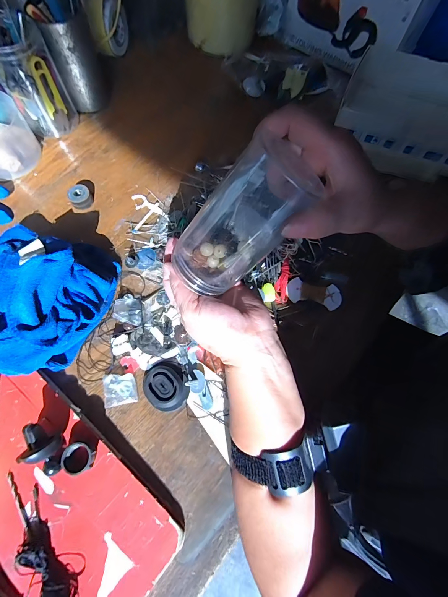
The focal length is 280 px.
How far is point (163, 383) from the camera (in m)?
0.29
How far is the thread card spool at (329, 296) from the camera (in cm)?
33.8
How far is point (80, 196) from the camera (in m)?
0.37
